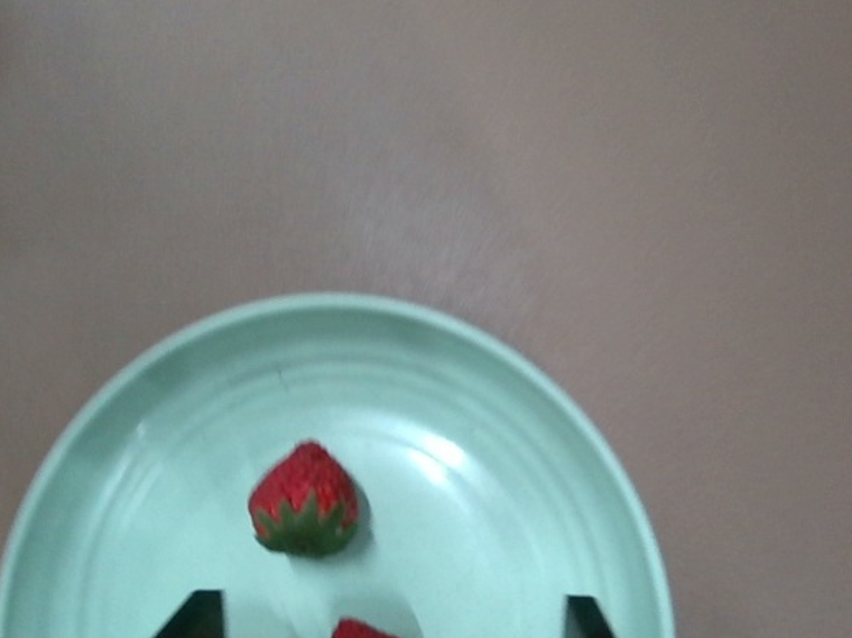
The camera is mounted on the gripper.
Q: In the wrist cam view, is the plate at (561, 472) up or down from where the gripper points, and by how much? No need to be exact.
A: Up: 36 mm
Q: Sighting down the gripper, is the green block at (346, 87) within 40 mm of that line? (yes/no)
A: Green block not found
